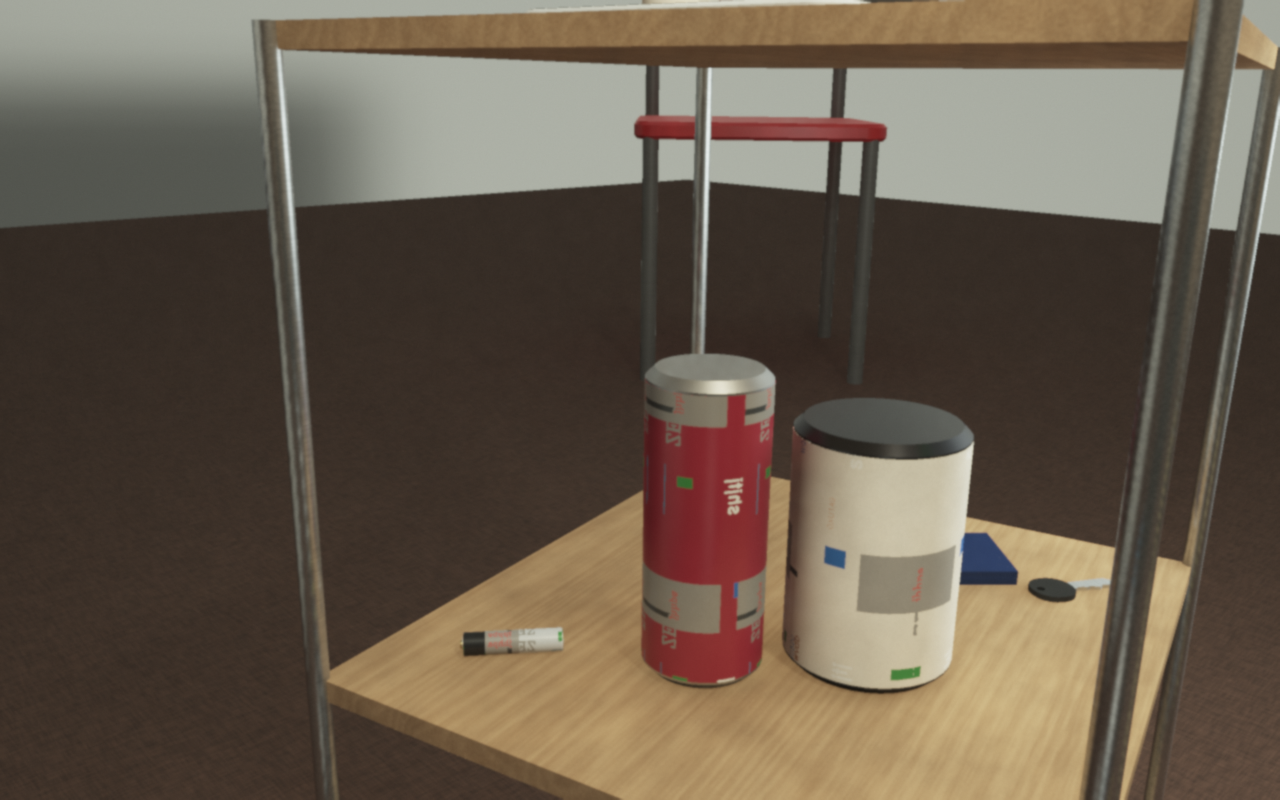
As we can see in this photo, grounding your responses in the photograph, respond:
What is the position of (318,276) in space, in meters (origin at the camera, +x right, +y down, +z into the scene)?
(-0.891, -0.342, 3.013)

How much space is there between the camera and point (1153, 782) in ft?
2.027

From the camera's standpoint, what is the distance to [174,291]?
2.774 m

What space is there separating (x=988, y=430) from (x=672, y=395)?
1.407 metres

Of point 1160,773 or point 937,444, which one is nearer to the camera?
point 937,444

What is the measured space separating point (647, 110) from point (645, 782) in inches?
77.49

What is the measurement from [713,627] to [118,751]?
64.7cm

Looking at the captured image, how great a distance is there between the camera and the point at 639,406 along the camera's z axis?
182.8cm

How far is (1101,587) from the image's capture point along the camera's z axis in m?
0.553

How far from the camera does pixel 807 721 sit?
0.435 m

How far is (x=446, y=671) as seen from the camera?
46.8cm

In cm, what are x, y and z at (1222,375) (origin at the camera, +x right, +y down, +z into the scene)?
(29.5, -1.2, 55.1)

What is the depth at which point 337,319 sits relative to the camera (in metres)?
2.470

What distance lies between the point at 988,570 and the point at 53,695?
81.3cm

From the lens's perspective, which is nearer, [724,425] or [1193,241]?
[1193,241]

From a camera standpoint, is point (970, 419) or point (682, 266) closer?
point (970, 419)

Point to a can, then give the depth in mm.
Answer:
(875, 542), 433 mm

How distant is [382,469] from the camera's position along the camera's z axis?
1515 mm

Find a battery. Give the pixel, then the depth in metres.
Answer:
(512, 641), 0.478 metres
